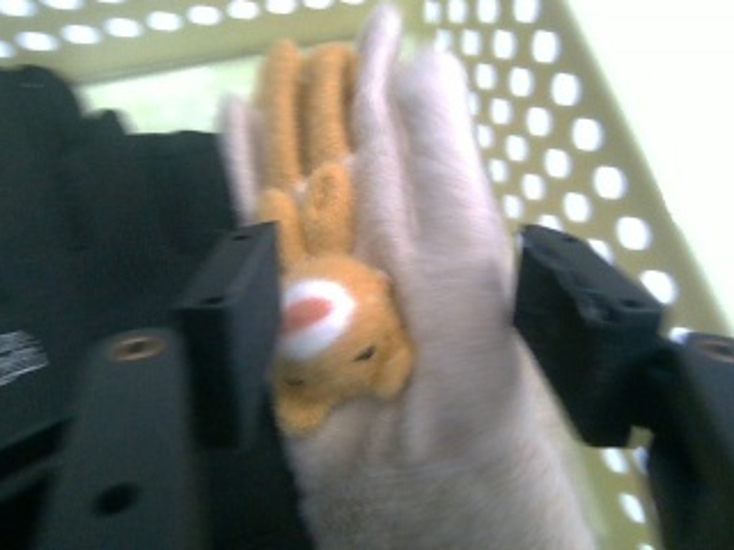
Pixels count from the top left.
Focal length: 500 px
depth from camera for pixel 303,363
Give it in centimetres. 11.3 cm.
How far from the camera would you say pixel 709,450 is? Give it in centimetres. 6.0 cm.
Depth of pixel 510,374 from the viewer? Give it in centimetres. 11.2 cm.
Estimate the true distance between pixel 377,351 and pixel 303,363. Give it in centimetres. 1.8 cm.
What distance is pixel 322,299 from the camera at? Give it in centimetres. 11.6 cm.
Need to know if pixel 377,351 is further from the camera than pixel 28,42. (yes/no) No.
